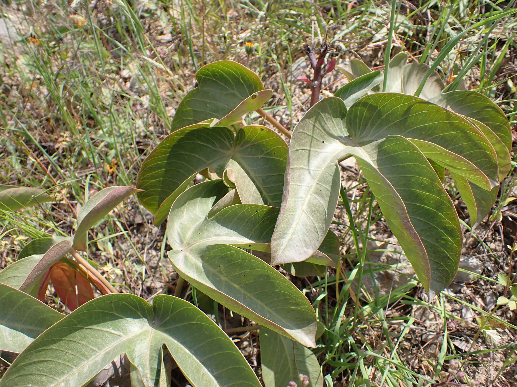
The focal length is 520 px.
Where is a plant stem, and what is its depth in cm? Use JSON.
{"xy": [317, 70], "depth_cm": 42.4}
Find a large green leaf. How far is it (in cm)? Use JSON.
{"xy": [386, 173], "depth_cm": 33.7}
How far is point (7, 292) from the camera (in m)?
0.324
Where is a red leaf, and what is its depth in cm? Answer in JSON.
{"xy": [70, 286], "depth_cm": 41.1}
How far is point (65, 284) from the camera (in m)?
0.412
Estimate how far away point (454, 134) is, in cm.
33.2
